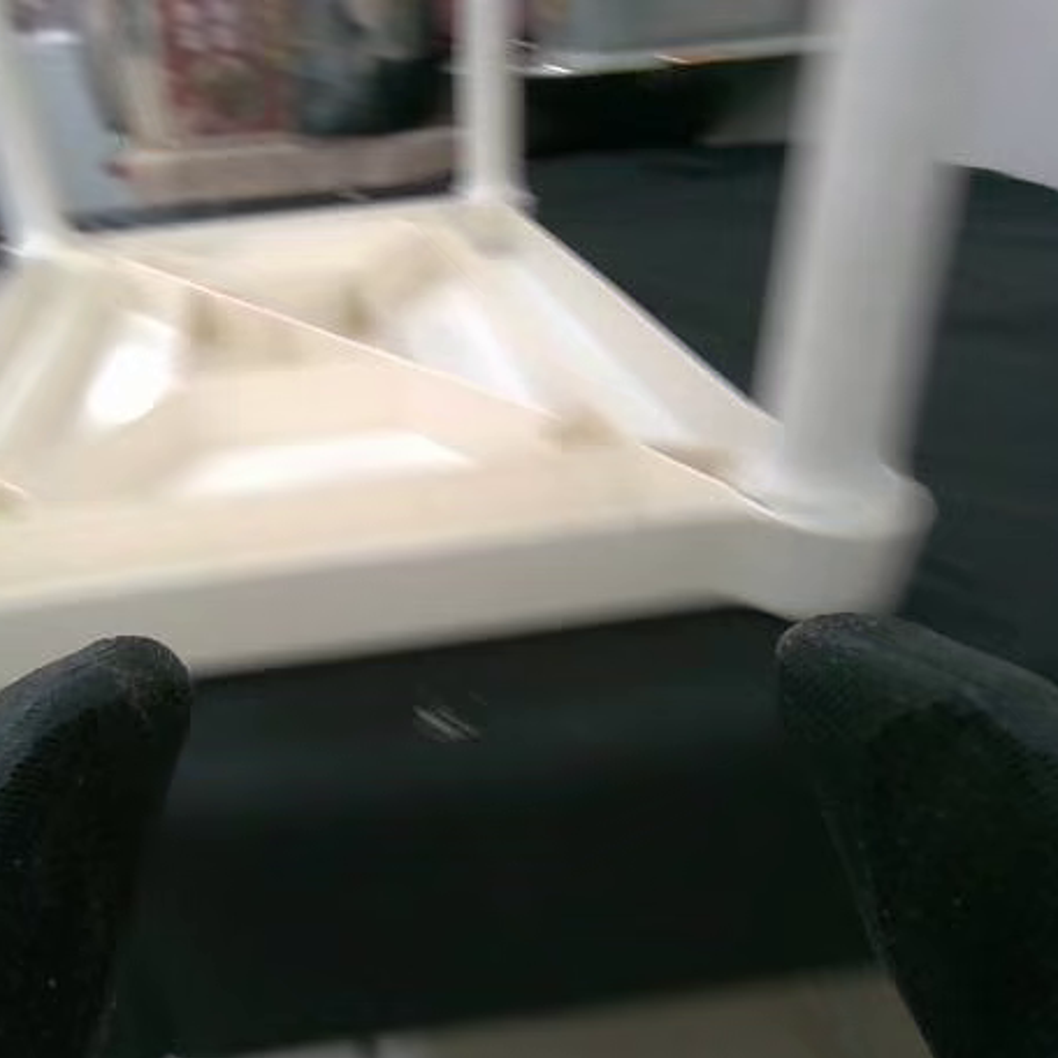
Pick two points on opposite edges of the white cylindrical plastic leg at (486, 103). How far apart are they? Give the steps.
Real size ≈ 4.3 cm
Edge pixels: (457, 104), (520, 102)
Size in the image = √((520 − 457)² + (104 − 102)²) = 63 px
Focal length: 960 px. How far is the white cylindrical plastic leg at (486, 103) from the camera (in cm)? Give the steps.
Depth = focal length × real size ÷ size in the image = 960 × 4.3 ÷ 63 = 65.5 cm
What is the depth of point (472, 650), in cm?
28.0
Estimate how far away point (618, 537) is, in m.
0.280
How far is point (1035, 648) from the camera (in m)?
0.268
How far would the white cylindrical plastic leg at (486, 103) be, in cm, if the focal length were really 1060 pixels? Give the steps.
Depth = focal length × real size ÷ size in the image = 1060 × 4.3 ÷ 63 = 72.3 cm
